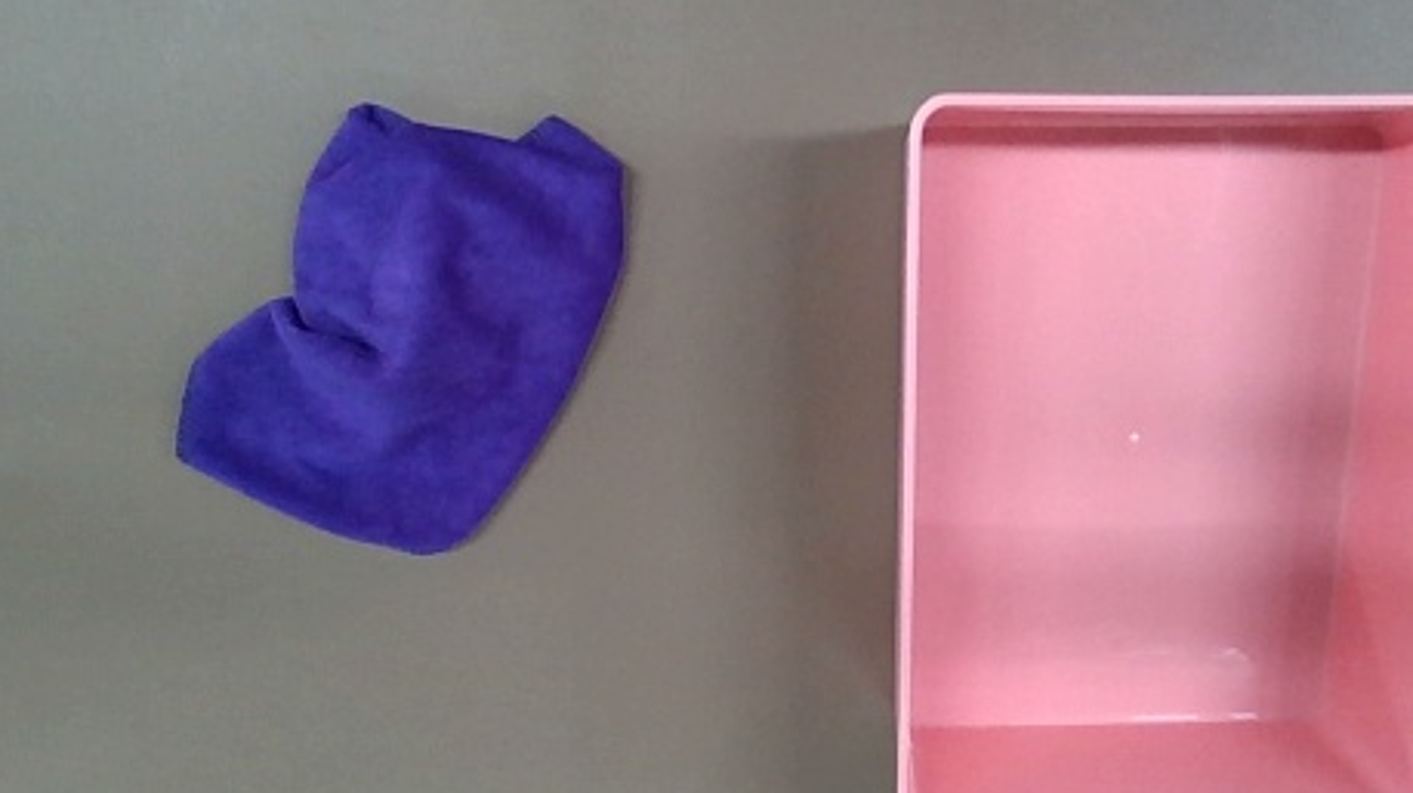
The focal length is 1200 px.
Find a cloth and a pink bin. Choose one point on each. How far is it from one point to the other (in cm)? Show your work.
Cloth: at (381, 399), depth: about 54.1 cm
Pink bin: at (1210, 328), depth: about 56.1 cm
Gap across the image: about 38.5 cm
Depth gap = 56.1 - 54.1 = 2.0 cm
Total distance = sqrt(gap across the image^2 + depth gap^2) = sqrt(38.5^2 + 2.0^2) = 38.6 cm
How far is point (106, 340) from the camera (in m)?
0.562
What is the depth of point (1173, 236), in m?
0.552
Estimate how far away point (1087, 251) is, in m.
0.552
